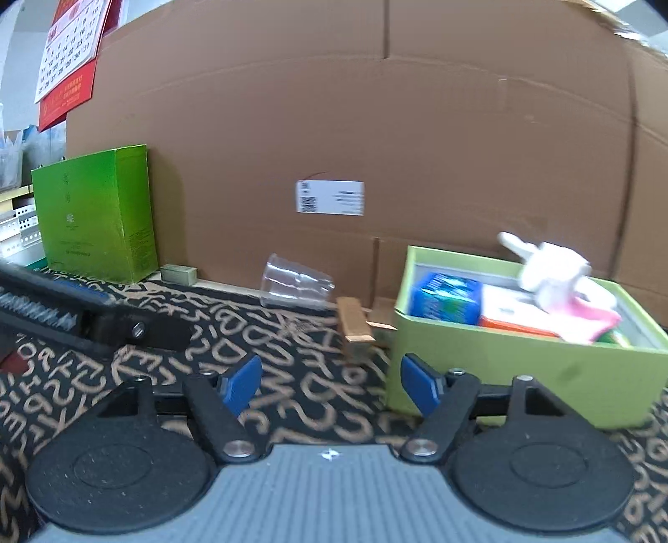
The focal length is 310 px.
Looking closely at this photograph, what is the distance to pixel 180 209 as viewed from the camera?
0.42 m

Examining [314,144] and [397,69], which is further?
[314,144]

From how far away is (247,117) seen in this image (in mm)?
343

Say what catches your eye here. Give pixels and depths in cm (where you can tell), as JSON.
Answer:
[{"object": "clear plastic cup", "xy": [294, 288]}, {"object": "light green open box", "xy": [480, 376]}, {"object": "tall green box", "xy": [96, 217], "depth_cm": 36.8}, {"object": "blue packet", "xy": [445, 297], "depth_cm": 23.6}]

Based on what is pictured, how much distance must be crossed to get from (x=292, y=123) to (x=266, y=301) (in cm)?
22.5

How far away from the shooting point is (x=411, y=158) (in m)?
0.32

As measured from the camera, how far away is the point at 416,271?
12.86 inches

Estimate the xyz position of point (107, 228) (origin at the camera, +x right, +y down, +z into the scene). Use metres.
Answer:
(-0.338, -0.083, 0.374)

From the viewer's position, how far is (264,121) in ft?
1.12

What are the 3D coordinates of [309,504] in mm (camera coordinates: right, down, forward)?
(-3, 36, 41)

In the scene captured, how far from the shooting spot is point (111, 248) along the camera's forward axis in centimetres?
38.8

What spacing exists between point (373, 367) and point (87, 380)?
11.00 inches

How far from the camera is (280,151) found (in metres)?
0.35

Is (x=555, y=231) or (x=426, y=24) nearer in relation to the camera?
(x=426, y=24)

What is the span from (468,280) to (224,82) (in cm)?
37.8

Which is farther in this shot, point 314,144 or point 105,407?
point 314,144

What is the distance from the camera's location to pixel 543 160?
0.27 m

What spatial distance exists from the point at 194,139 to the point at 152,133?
9.3cm
